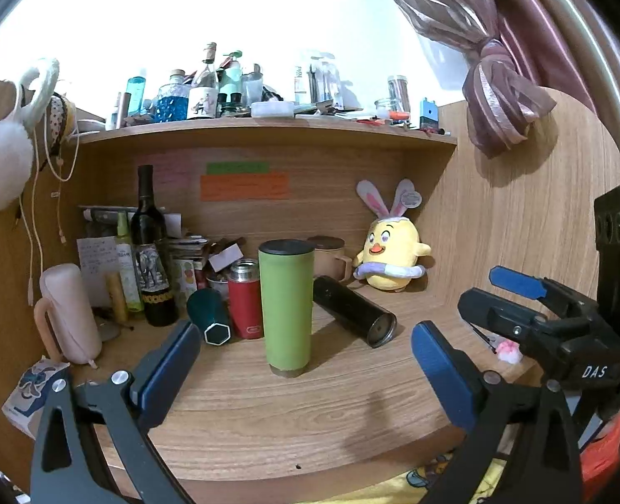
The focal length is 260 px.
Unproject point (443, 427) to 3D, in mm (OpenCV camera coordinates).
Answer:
(157, 203, 215)

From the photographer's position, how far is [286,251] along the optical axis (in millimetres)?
276

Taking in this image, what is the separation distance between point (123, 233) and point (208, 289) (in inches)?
7.73

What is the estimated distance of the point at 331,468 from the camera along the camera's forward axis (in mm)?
182

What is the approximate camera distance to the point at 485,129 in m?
0.284

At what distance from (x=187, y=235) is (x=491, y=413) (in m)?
0.597

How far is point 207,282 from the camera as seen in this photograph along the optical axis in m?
0.524

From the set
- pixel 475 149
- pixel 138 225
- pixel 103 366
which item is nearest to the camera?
pixel 103 366

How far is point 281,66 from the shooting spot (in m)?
0.523

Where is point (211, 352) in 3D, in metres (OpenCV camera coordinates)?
(-0.154, 0.159, 0.360)

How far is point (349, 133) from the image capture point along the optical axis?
1.350 feet

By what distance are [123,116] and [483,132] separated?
1.939 feet

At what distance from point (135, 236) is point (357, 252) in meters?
0.542

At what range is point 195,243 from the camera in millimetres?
478

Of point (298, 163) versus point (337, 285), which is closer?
point (337, 285)

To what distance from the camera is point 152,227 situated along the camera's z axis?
37.5cm

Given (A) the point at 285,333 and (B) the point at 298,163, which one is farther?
(B) the point at 298,163

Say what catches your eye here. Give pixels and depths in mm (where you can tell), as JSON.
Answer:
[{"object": "pink mug", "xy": [70, 312]}, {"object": "chick plush", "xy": [392, 251], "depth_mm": 553}, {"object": "lidded mug", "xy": [330, 255], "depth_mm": 572}, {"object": "wine bottle", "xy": [151, 255], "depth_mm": 376}, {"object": "teal cup", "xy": [209, 323], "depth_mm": 363}, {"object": "black tumbler", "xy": [354, 310], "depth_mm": 409}]
